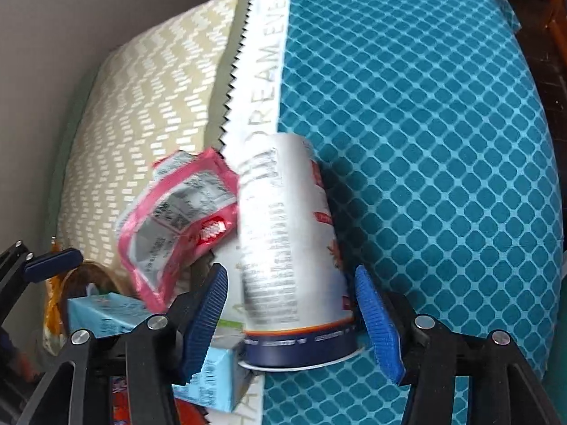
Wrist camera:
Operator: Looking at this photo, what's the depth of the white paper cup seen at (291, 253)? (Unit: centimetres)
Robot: approximately 11.1 centimetres
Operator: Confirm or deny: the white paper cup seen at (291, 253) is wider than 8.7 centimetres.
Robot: no
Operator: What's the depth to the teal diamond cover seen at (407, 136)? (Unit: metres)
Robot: approximately 0.147 metres
